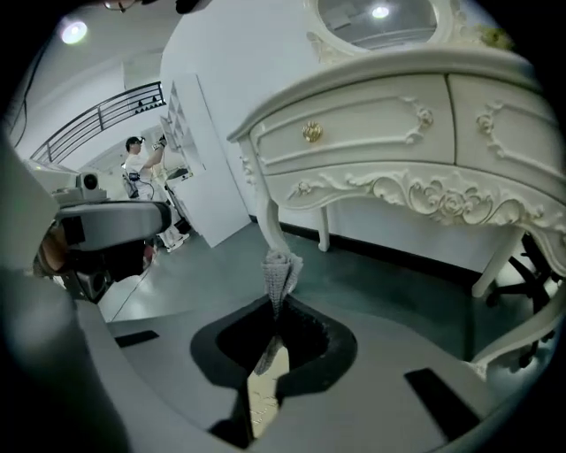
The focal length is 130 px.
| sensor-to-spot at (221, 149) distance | 1.27 metres. |
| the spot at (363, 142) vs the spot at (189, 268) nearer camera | The spot at (363, 142). |
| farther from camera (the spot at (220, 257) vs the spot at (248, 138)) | The spot at (220, 257). |
